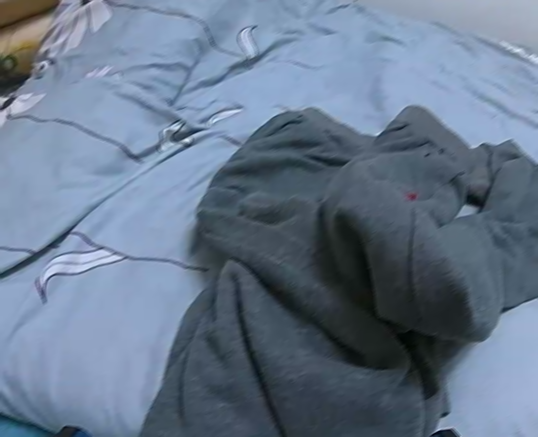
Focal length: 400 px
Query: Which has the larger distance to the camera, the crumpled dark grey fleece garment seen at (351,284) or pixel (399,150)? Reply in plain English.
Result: That's pixel (399,150).
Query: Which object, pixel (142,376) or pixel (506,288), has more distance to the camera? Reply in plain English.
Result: Pixel (506,288).
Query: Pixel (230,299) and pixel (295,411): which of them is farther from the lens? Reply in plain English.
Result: Pixel (230,299) is further away.
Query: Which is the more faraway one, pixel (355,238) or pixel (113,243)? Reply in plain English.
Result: The farther one is pixel (113,243).
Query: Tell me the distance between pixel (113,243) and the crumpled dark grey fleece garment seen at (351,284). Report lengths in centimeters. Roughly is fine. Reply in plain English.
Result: Approximately 19 cm.
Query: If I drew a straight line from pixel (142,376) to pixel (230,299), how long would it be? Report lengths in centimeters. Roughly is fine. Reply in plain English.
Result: Best guess: 7 cm.
